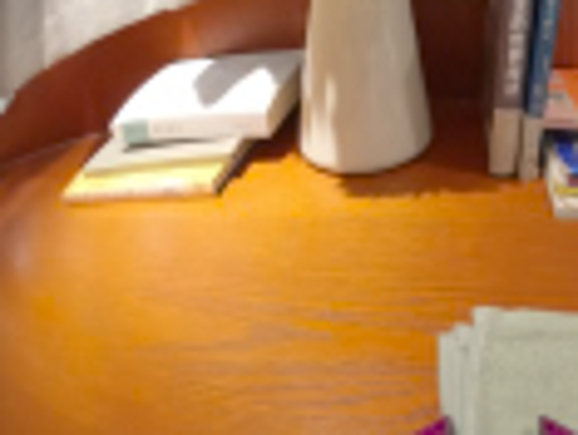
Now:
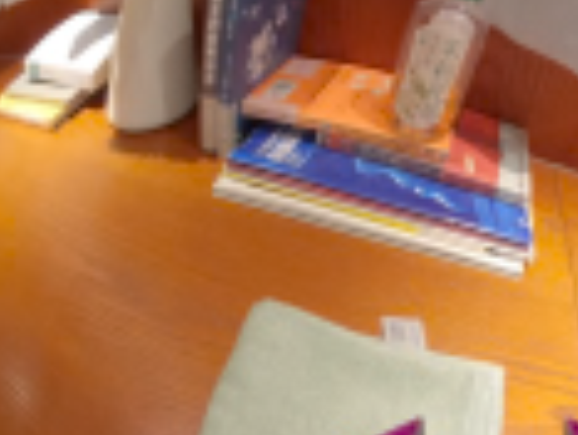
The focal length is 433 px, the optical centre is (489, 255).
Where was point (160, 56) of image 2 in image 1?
[400, 73]
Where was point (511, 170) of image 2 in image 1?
out of view
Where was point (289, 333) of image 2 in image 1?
out of view
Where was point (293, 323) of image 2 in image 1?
out of view
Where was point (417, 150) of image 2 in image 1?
out of view
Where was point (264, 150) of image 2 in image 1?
out of view
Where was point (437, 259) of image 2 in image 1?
out of view
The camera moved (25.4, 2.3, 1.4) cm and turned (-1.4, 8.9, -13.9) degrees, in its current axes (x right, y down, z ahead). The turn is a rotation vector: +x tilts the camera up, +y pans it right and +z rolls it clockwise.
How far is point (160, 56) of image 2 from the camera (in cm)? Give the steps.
In image 1: (400, 73)
Lens distortion: too large to triangulate
Depth ≈ 30.7 cm
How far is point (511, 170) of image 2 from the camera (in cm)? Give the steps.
In image 1: out of view, so can't triangulate
Depth ≈ 44.2 cm
